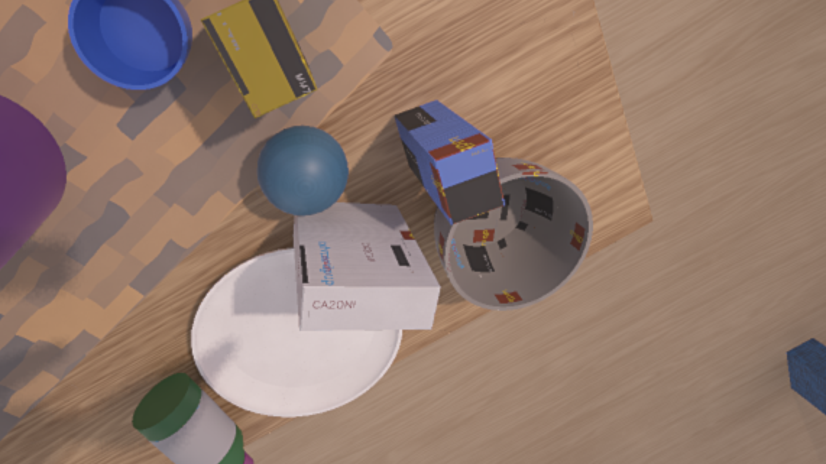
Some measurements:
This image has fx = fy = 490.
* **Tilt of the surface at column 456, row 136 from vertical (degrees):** 0°
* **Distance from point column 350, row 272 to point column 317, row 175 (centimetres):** 6cm
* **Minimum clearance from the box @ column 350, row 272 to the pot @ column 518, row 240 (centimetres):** 2cm
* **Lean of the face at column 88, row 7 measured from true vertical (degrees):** 4°
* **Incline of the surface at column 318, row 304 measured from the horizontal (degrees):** 0°
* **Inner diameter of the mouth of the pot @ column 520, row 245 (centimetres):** 10cm
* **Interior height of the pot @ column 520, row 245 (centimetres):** 6cm
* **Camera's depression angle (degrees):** 59°
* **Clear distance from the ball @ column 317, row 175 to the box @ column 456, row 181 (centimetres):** 4cm
